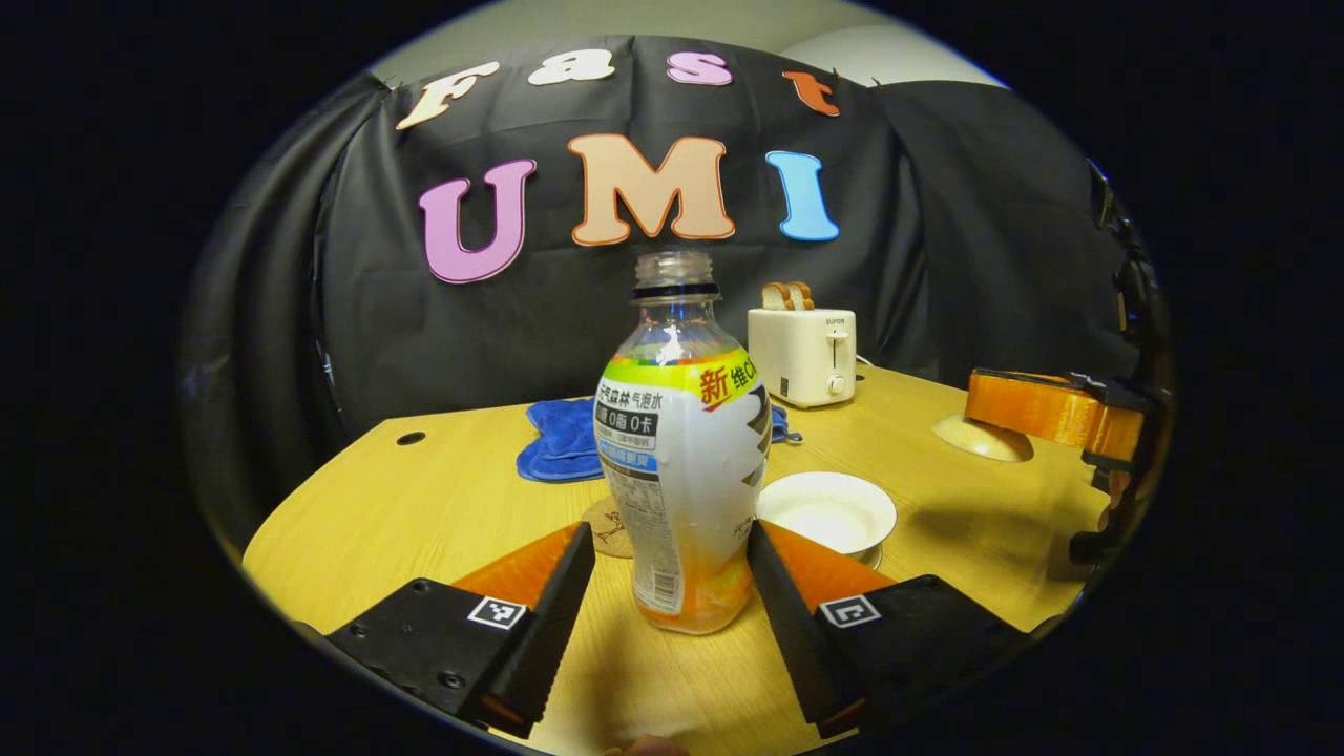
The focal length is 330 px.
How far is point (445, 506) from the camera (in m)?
0.263
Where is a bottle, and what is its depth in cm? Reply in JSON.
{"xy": [681, 462], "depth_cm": 9.3}
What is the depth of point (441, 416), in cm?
56.8
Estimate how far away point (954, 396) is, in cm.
48.7
